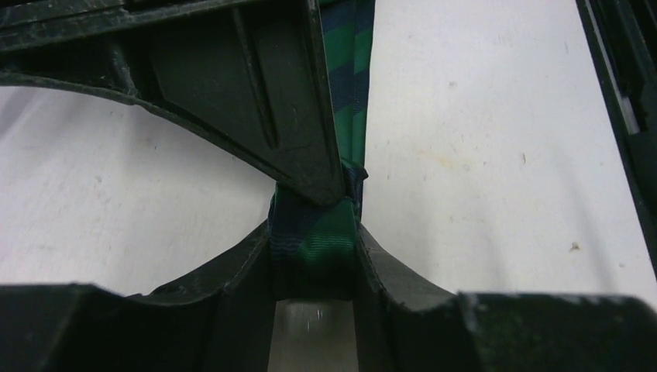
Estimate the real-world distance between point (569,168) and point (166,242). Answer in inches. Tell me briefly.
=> Best guess: 8.1 inches.
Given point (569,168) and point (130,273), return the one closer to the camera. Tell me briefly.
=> Point (130,273), it seems.
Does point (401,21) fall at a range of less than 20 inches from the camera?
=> yes
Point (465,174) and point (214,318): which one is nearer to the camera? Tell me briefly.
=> Going with point (214,318).
